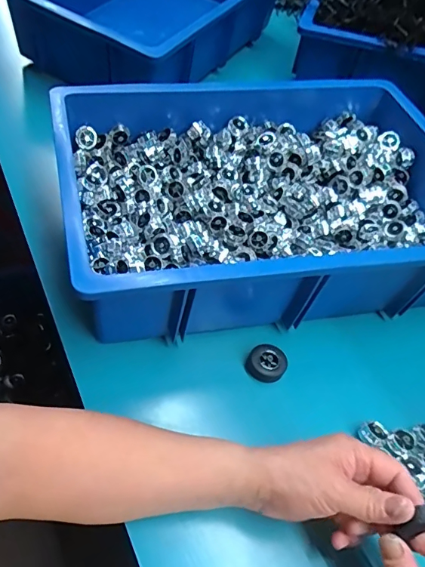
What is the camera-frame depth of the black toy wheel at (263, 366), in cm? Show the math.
Opposite edges: (244, 363), (287, 363)
True size parallel to the image plane ~ 4.2 cm
Size in pixels = 287 - 244 = 43 px
Focal length ~ 440 px
Depth = focal length * true size / size in pixels = 440 * 4.2 / 43 = 43.0 cm
